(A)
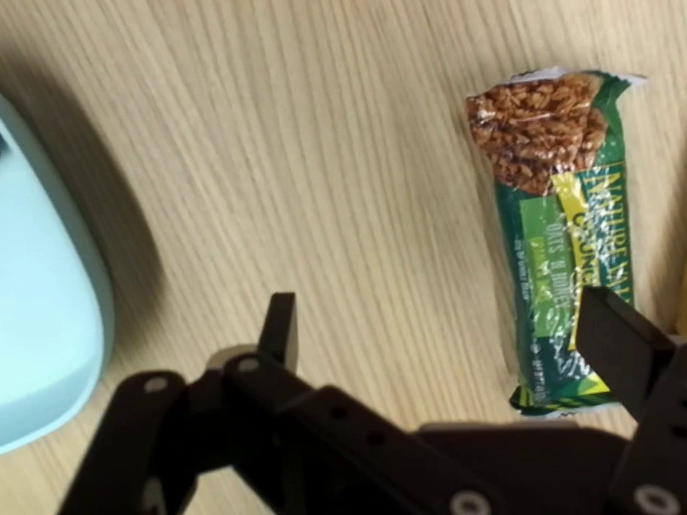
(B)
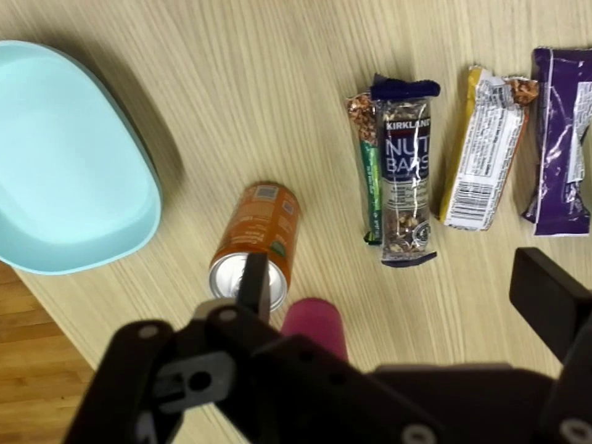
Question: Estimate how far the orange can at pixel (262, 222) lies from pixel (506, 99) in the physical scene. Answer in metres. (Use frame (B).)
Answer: 0.194 m

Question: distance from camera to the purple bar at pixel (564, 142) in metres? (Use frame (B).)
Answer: 0.317 m

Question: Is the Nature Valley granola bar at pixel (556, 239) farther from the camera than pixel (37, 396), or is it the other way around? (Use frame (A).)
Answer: pixel (37, 396)

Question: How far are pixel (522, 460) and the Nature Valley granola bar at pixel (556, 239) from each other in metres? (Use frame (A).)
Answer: 0.117 m

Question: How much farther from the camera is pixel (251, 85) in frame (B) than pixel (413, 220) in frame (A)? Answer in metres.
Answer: 0.128 m

